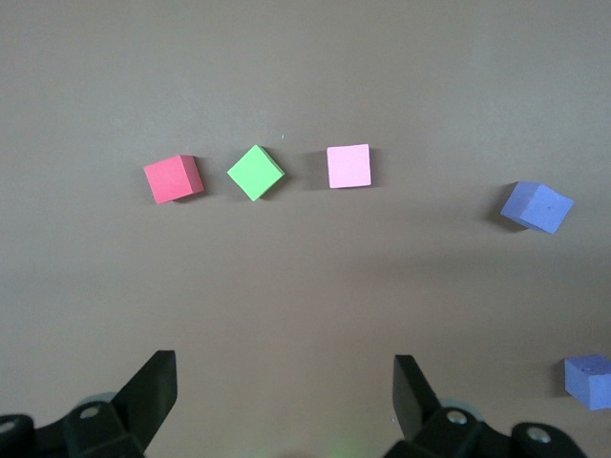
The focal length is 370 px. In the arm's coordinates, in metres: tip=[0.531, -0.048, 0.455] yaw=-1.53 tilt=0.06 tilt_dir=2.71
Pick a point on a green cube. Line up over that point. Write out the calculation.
Green cube: at (256, 172)
Spot straight below the gripper: (309, 232)
Offset right in the picture: about -0.076 m
Offset up in the picture: about 0.100 m
Picture right, in the arm's axes = (cos(yaw), sin(yaw)) = (cos(-1.53), sin(-1.53)) = (0.041, -0.999)
Picture up, in the arm's axes = (-sin(yaw), cos(yaw)) = (0.999, 0.041)
Move = offset right * picture right + offset up * picture up = -0.076 * (0.041, -0.999) + 0.100 * (0.999, 0.041) = (0.097, 0.080) m
Goal = tip + move = (0.531, -0.048) + (0.097, 0.080) = (0.628, 0.032) m
Distance to move = sqrt(0.097^2 + 0.080^2) = 0.126 m
Lined up before moving (within 0.02 m)? 0.126 >= 0.02, so no
